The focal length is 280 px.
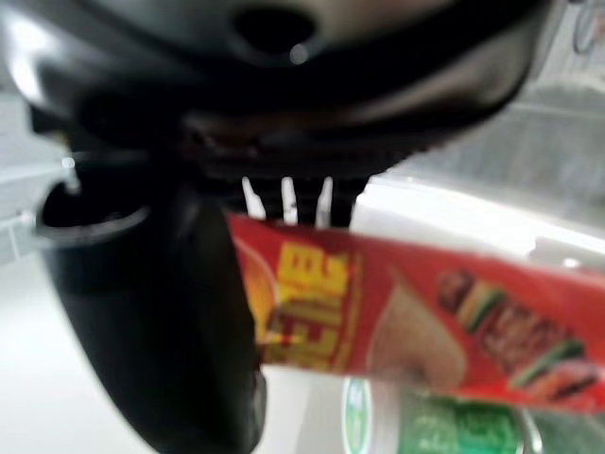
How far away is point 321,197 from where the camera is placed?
0.11 m

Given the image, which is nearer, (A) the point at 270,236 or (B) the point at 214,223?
(B) the point at 214,223

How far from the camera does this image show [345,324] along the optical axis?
103 millimetres

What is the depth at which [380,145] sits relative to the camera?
0.06 m

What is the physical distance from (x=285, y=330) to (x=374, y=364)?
0.115 ft

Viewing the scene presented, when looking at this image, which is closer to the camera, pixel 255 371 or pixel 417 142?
pixel 417 142

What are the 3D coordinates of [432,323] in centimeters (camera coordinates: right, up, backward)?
(4.9, -3.3, -10.6)

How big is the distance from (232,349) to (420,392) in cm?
11.3

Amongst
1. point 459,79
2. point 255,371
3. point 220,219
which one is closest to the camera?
point 459,79

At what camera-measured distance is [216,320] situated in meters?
0.07

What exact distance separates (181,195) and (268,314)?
0.06 metres

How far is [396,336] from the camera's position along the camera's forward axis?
10.5cm

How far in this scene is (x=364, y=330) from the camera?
0.341 feet

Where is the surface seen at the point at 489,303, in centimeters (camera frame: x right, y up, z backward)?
(7.0, -2.5, -10.6)

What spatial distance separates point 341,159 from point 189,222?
1.46 inches

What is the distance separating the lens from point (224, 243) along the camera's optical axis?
7.1 cm

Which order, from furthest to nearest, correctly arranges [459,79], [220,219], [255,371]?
[255,371], [220,219], [459,79]

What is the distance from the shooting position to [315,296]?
0.340 feet

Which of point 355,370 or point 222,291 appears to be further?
point 355,370

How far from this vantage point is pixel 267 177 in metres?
0.08

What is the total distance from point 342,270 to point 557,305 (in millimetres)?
81

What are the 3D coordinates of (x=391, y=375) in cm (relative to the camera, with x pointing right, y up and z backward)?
(3.4, -5.2, -10.5)

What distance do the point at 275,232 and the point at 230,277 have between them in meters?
0.04
